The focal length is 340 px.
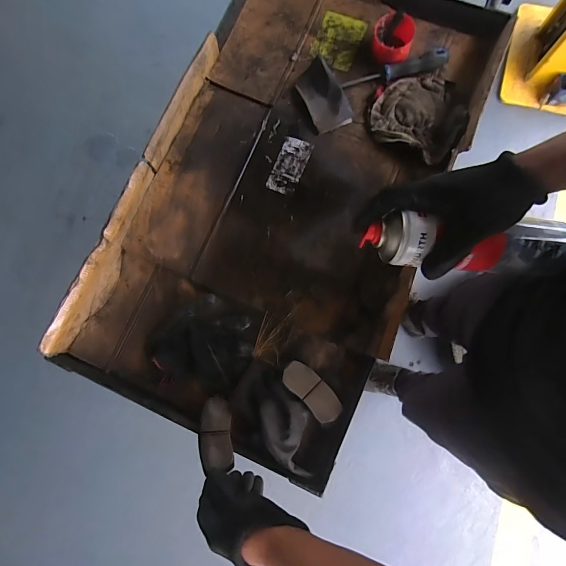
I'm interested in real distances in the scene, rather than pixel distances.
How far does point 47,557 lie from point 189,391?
126.7cm

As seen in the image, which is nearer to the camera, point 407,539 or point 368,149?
point 368,149

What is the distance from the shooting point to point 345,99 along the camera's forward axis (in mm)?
585

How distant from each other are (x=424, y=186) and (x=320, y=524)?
117.8 centimetres

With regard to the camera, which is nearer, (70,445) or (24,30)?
(70,445)

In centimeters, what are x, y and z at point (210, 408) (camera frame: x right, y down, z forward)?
(-10.8, 18.6, 51.0)

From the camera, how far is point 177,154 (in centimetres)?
59.6

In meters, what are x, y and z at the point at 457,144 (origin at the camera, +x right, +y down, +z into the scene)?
(0.265, -0.210, 0.521)

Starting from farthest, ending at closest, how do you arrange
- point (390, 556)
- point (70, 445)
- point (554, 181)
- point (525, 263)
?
point (70, 445) > point (390, 556) > point (525, 263) > point (554, 181)

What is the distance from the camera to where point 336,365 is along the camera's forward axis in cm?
52.7

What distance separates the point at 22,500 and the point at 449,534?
1.536m

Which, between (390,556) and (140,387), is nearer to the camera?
(140,387)

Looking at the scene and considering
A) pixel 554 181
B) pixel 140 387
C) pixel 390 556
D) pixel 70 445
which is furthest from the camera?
pixel 70 445

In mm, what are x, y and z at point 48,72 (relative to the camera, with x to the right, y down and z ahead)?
(-1149, -1030, 1683)

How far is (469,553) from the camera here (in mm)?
1144

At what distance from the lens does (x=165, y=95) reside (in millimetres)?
1597

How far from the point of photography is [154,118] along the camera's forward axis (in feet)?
5.360

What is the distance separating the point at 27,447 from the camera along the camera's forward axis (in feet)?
4.397

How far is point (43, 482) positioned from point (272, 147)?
4.973 feet

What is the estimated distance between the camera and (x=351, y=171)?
577 millimetres

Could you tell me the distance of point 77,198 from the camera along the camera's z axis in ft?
4.601

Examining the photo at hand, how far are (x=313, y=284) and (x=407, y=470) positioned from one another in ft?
3.334

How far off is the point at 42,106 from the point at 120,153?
604 mm
